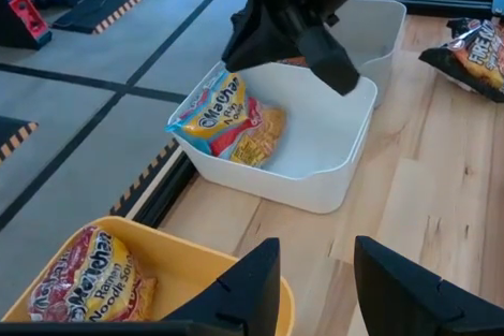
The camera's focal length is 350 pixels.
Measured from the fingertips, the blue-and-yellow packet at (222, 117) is 11.7 in away.
